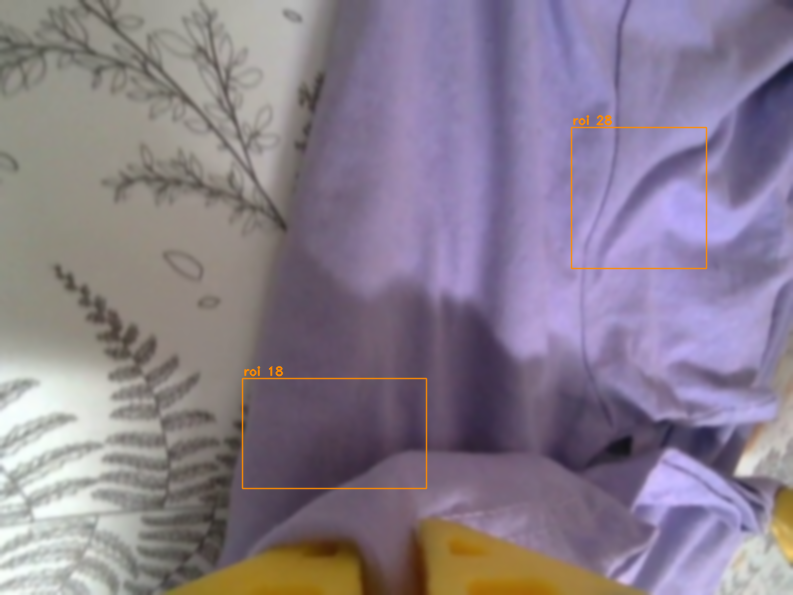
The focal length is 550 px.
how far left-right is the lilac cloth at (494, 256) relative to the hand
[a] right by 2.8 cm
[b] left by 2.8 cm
a
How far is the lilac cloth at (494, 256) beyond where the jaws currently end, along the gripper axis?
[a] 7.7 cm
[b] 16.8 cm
a
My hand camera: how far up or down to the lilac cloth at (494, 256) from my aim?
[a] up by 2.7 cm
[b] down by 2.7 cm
a
